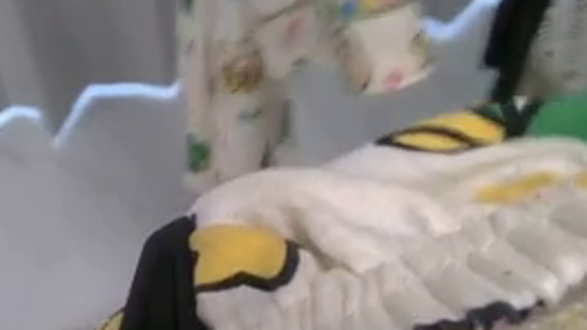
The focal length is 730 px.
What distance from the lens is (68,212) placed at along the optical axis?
1.212 metres

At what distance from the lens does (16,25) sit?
47.15 inches

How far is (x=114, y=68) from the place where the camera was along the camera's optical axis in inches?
54.49

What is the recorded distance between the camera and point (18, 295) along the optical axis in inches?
42.79

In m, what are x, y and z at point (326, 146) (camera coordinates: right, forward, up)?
(0.055, 1.390, 0.031)

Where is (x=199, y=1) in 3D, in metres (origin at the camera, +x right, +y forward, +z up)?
(-0.078, 0.611, 0.133)

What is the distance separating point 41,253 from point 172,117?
384 millimetres

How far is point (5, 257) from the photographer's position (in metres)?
1.139

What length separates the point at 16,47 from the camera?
1234 mm

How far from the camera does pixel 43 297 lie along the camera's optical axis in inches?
42.77

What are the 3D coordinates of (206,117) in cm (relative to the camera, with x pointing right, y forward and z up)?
(-8.0, 66.7, 4.3)

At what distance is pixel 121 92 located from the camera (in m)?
1.414

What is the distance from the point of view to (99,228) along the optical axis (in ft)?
3.913
